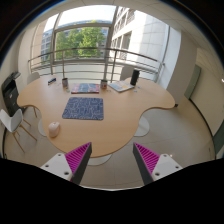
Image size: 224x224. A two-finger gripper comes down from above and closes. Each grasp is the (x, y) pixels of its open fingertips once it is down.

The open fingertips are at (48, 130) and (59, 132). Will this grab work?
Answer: Yes

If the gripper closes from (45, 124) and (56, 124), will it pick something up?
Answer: No

